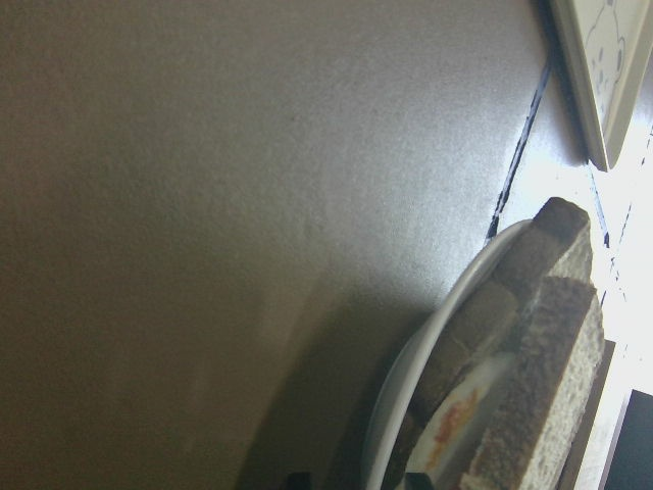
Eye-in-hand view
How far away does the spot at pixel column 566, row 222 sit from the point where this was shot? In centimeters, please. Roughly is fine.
18cm
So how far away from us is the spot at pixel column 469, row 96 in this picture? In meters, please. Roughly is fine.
0.20m
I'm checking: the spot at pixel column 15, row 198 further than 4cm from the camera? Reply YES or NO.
YES
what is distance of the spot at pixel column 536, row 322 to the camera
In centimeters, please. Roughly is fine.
16cm
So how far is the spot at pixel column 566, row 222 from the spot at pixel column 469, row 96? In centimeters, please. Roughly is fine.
7cm
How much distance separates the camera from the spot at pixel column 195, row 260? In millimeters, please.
113mm
